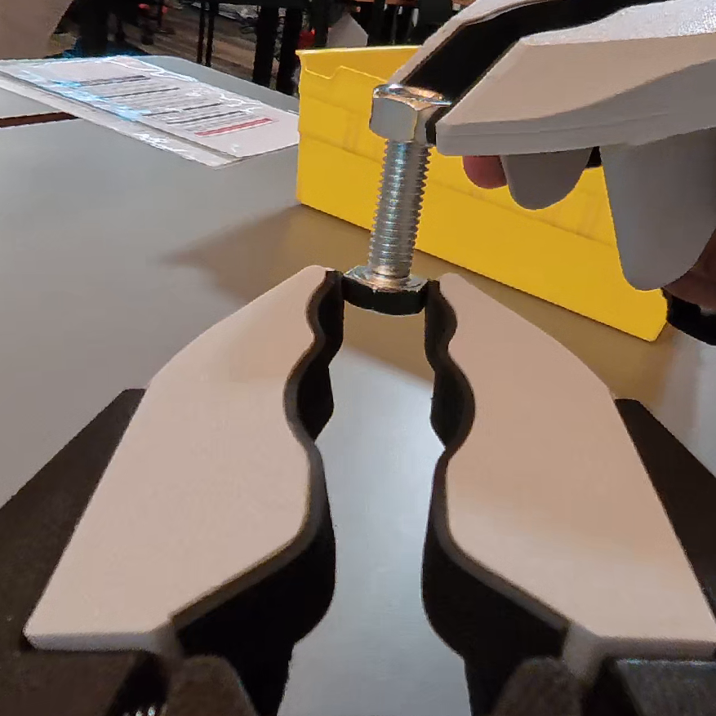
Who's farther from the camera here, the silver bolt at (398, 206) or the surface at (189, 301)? surface at (189, 301)
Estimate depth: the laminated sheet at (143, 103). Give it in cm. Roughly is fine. 62
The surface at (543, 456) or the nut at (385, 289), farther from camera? nut at (385, 289)
